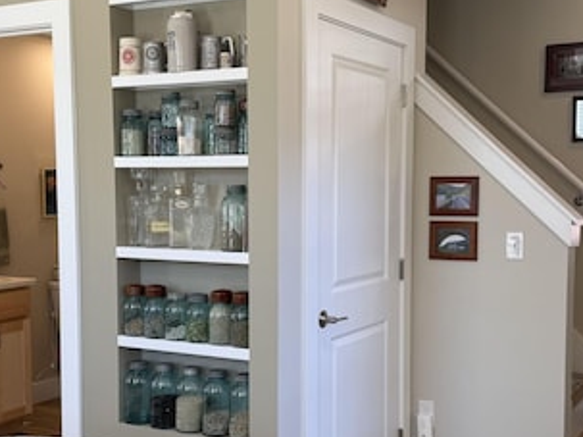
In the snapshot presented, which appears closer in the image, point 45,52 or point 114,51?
point 114,51

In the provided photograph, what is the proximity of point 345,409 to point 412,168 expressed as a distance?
3.71 feet

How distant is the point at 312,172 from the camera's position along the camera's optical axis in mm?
2963

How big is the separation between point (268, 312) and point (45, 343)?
298 centimetres

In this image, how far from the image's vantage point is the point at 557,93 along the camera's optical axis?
4.46 meters

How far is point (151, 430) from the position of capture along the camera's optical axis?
121 inches

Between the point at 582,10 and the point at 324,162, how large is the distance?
2.14 metres

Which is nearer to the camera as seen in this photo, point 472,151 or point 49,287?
point 472,151

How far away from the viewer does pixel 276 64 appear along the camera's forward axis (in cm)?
275

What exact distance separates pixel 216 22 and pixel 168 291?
1.00 metres

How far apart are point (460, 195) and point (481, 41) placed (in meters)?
1.39

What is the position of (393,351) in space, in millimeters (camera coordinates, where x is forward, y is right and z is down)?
(3616, 446, 580)

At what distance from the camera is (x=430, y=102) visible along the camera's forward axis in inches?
145

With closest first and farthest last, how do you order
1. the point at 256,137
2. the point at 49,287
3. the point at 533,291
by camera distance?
the point at 256,137, the point at 533,291, the point at 49,287

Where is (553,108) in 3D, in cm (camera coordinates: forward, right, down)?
(448, 141, -59)

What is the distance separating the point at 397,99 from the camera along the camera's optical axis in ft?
11.8

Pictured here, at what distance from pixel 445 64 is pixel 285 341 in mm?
2083

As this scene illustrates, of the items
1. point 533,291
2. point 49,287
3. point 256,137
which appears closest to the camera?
point 256,137

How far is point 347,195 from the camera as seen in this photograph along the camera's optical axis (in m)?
3.22

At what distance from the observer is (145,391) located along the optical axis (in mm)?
3148

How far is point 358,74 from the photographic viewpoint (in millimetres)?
3282

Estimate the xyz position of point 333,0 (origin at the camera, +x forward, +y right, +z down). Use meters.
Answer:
(3.03, 0.15, -0.78)

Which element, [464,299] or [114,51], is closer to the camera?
[114,51]
